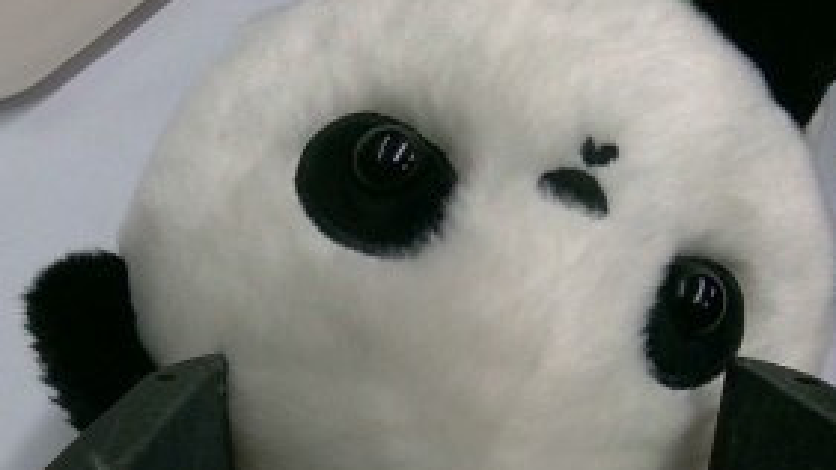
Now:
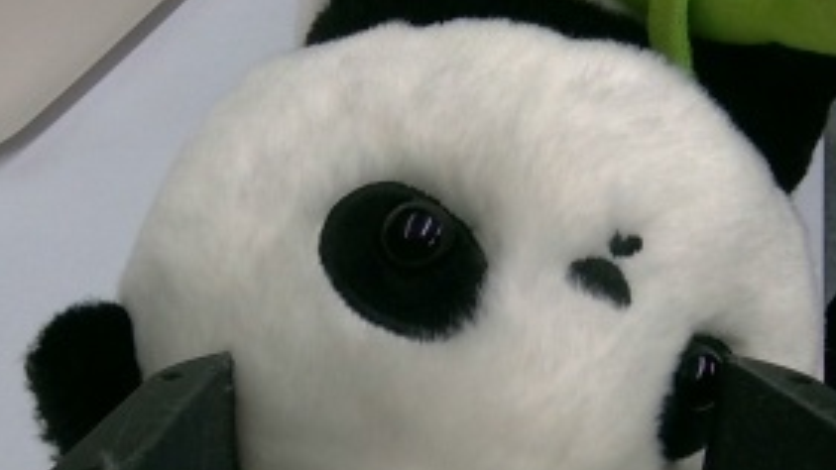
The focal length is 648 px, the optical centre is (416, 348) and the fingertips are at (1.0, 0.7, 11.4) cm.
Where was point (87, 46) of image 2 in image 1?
[111, 3]
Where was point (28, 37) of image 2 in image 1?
out of view
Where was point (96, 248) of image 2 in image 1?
[100, 202]
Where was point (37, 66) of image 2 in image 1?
[60, 18]
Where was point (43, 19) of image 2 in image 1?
out of view
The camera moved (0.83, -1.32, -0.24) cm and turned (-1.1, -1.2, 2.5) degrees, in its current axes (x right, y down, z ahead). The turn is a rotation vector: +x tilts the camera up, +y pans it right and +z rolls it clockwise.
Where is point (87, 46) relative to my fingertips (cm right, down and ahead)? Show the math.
In image 1: (111, 3)
Lens distortion: small
Without the rotation = (111, 3) rotated by (1.1, 1.2, -2.5) degrees = (109, 4)
Parallax in y = 4 - 46 = -42 px
Pixels from centre = 4 - 348 = -344 px
Depth = (focal length · move down - pixels from centre · move ahead) / parallax = (648 · (-1.32) - (-344) · (-0.24)) / (-42) = (-855.36 - 82.56) / (-42) = -937.92 / (-42) = 22.3 cm
Right of the camera ≈ -11.5 cm
Down from the camera ≈ -10.5 cm
From the fingertips = (right, down, depth) - fingertips = (-11.5, -10.5, 22.3) - (1.0, 0.7, 11.4) = (-12.5, -11.2, 10.9) cm
Between the fingers? no
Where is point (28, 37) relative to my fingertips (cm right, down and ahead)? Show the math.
In image 1: out of view, so can't triangulate
Estimated depth ≈ 20.1 cm
Right of the camera ≈ -12.2 cm
Down from the camera ≈ -9.8 cm
From the fingertips = (right, down, depth) - fingertips = (-12.2, -9.8, 20.1) - (1.0, 0.7, 11.4) = (-13.2, -10.5, 8.7) cm
Between the fingers? no
